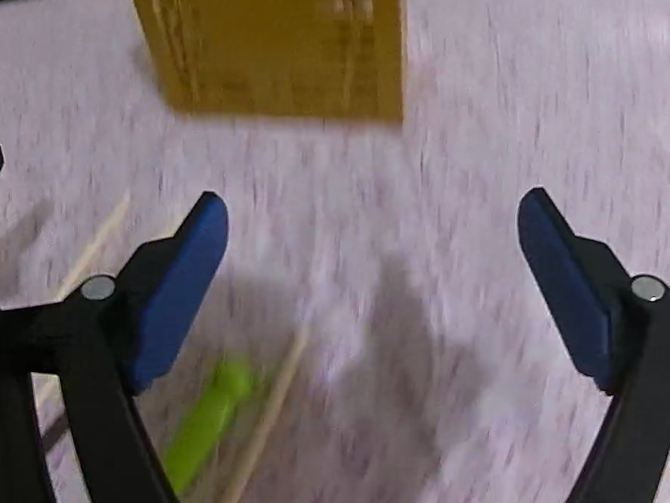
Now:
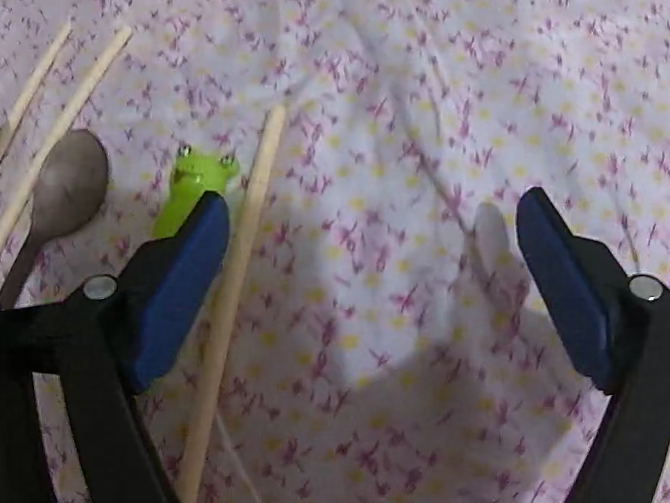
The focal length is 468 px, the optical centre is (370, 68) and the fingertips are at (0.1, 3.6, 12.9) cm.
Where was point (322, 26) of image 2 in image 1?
[351, 256]
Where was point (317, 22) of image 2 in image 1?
[348, 250]
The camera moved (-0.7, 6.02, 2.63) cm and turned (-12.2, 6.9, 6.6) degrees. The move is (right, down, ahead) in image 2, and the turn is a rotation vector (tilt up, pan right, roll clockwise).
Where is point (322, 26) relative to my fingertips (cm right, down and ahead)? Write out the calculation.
Match in image 1: (351, 256)
Lens distortion: too large to triangulate
Estimated depth: about 18.8 cm
Right of the camera = (x - centre x) * depth / focal length = (322 - 370) * 18.8 / 468 = -1.9 cm
Down from the camera = (y - centre y) * depth / focal length = (26 - 68) * 18.8 / 468 = -1.7 cm
Offset = (right, down, depth) - fingertips = (-1.9, -1.7, 18.8) - (0.1, 3.6, 12.9) = (-2.0, -5.3, 5.9) cm
If I closed now, would that point be between the fingertips? no
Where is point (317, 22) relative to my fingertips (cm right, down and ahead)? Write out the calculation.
Match in image 1: (348, 250)
Lens distortion: too large to triangulate
Estimated depth: about 19.0 cm
Right of the camera = (x - centre x) * depth / focal length = (317 - 370) * 19.0 / 468 = -2.2 cm
Down from the camera = (y - centre y) * depth / focal length = (22 - 68) * 19.0 / 468 = -1.9 cm
Offset = (right, down, depth) - fingertips = (-2.2, -1.9, 19.0) - (0.1, 3.6, 12.9) = (-2.3, -5.5, 6.1) cm
If I closed now, would that point be between the fingertips? no
